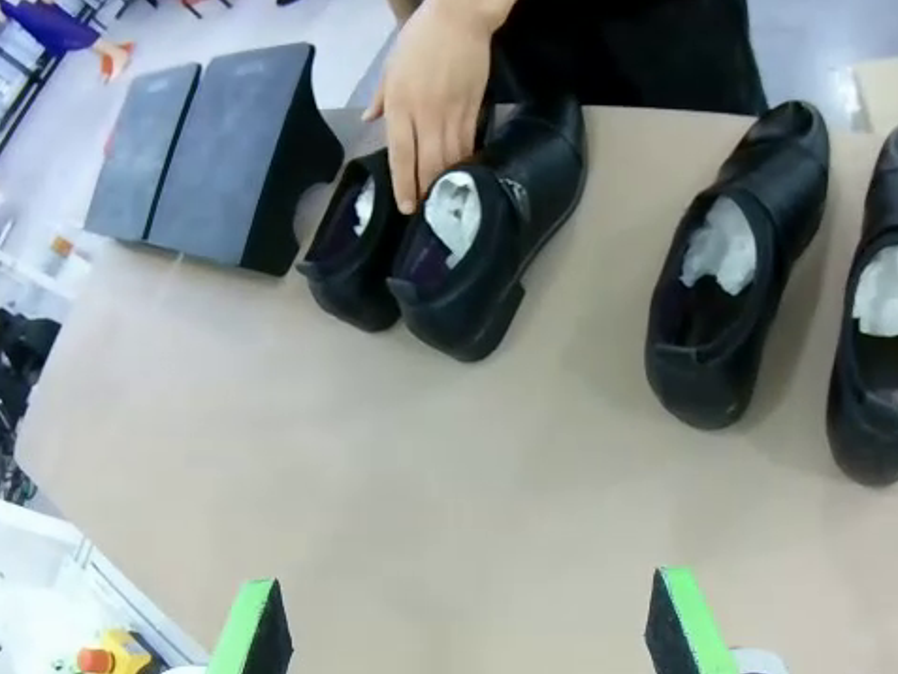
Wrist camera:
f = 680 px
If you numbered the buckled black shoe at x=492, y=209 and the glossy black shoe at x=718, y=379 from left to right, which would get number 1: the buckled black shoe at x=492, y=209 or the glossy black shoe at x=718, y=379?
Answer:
The buckled black shoe
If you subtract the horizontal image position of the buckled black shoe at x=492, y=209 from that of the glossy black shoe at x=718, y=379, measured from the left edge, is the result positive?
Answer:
Yes
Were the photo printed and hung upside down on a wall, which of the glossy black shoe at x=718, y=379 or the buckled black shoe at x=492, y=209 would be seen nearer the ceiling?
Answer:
The glossy black shoe
